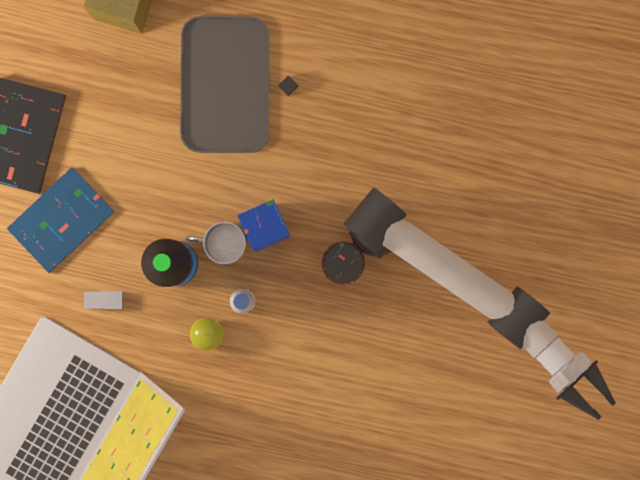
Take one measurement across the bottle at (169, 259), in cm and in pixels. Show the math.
Actual size ≈ 8.4 cm
Endpoints: (169, 239), (169, 286)
Size in the image = 286 - 239 = 47 px
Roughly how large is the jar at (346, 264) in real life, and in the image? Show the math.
Actual size ≈ 8.0 cm
Endpoints: (324, 253), (362, 272)
Size in the image = √((362 - 324)² + (272 - 253)²) = 42 px
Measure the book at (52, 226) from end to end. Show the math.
Actual size ≈ 17.1 cm
Endpoints: (28, 250), (93, 189)
Size in the image = √((93 - 28)² + (250 - 189)²) = 89 px
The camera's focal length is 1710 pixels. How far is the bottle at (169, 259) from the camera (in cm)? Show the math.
Distance from the camera = focal length × actual size / size in the image = 1710 × 8.4 / 47 = 305.6 cm
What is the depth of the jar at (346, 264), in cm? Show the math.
Distance from the camera = focal length × actual size / size in the image = 1710 × 8.0 / 42 = 325.7 cm
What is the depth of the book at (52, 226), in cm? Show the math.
Distance from the camera = focal length × actual size / size in the image = 1710 × 17.1 / 89 = 328.6 cm
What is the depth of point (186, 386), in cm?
330.2
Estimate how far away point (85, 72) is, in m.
3.312
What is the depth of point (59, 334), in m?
3.290
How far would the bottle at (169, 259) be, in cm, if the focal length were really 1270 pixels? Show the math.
Distance from the camera = focal length × actual size / size in the image = 1270 × 8.4 / 47 = 227.0 cm
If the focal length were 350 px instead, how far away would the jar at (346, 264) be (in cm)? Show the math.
Distance from the camera = focal length × actual size / size in the image = 350 × 8.0 / 42 = 66.7 cm
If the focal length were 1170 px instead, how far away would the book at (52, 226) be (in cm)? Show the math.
Distance from the camera = focal length × actual size / size in the image = 1170 × 17.1 / 89 = 224.8 cm
